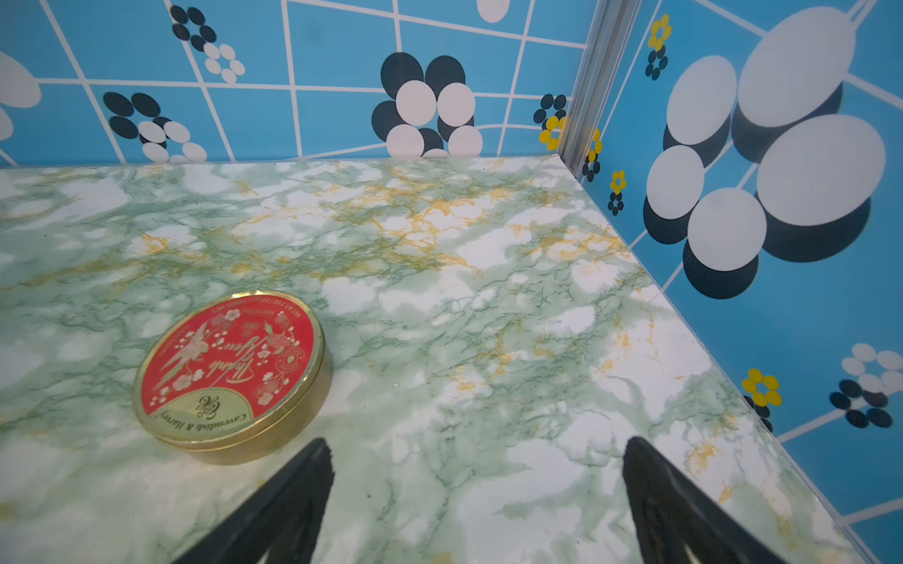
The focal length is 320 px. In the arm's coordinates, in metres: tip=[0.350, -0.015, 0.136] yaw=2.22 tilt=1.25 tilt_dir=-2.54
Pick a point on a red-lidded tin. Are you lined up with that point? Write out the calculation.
Red-lidded tin: at (233, 380)
Where the gripper would land if it went straight down: (443, 529)
Gap right in the image ≈ -0.129 m
Gap up in the image ≈ 0.060 m
Image right, in the arm's axes = (cos(yaw), sin(yaw)) = (cos(2.22), sin(2.22)) = (-0.605, 0.797)
Image up, in the arm's axes = (-sin(yaw), cos(yaw)) = (-0.797, -0.605)
Move = gap right × image right + gap up × image up = -0.129 × (-0.605, 0.797) + 0.060 × (-0.797, -0.605) = (0.030, -0.139) m
Target = tip + move = (0.350, -0.015) + (0.030, -0.139) = (0.380, -0.154) m
Length of the move = √(0.030² + (-0.139)²) = 0.142 m
Lined up (within 0.02 m)? 0.142 ≥ 0.02, so no
